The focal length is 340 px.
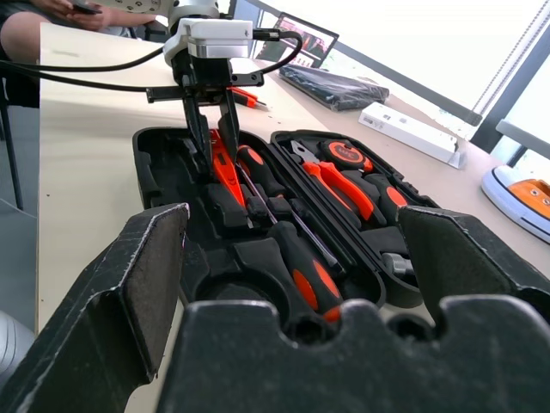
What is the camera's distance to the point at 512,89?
75.9cm

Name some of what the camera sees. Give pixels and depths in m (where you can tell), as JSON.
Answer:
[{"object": "laptop", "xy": [302, 35]}, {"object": "flat black pouch", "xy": [332, 85], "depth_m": 0.663}]

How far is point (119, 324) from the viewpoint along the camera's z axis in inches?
2.37

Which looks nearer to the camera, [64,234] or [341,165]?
[64,234]

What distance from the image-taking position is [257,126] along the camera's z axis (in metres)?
0.478

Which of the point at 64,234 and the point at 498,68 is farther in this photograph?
the point at 498,68

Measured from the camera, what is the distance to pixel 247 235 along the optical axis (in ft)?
0.883

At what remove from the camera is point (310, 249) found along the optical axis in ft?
0.875

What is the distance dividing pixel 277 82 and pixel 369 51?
44.5 centimetres

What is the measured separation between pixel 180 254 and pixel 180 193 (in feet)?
0.642

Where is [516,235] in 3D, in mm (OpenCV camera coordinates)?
(316, 41, 431)

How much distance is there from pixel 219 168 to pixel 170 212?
220mm

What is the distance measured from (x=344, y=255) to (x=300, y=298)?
0.061m

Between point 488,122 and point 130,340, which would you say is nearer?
point 130,340

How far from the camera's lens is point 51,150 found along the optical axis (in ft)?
0.979

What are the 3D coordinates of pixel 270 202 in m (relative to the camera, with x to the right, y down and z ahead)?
(0.000, -0.001, 0.290)

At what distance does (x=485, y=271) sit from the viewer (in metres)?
0.064

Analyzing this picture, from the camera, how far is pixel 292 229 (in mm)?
266
